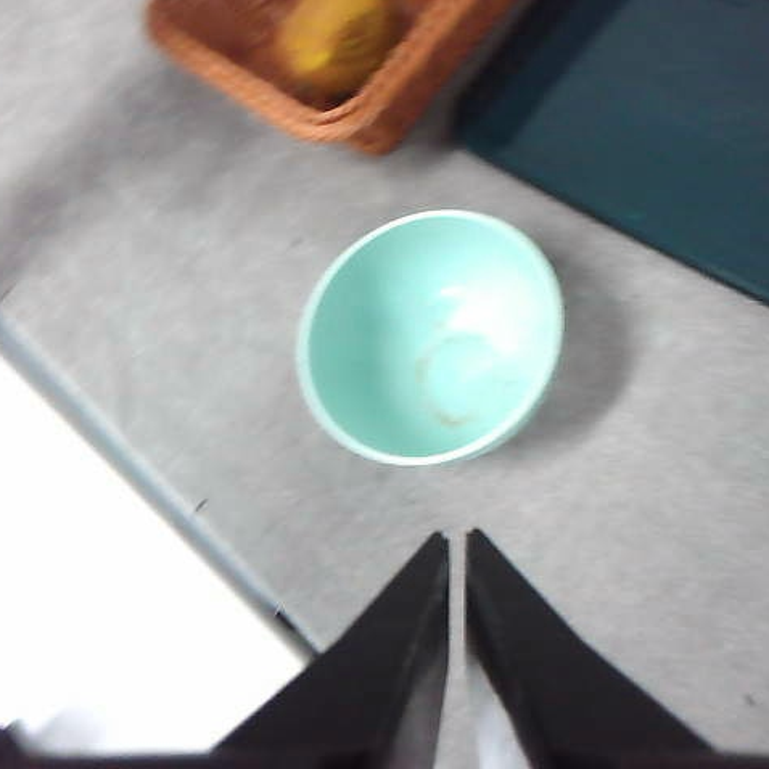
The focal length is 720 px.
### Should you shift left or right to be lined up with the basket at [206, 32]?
left

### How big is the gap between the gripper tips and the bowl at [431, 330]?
0.253 m

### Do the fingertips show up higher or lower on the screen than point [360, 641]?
higher

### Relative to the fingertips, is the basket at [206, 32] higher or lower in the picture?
higher

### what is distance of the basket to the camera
0.455 m

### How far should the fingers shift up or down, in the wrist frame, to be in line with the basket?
up by 0.110 m

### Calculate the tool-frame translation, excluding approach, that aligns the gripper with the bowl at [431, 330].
left by 0.012 m; down by 0.038 m

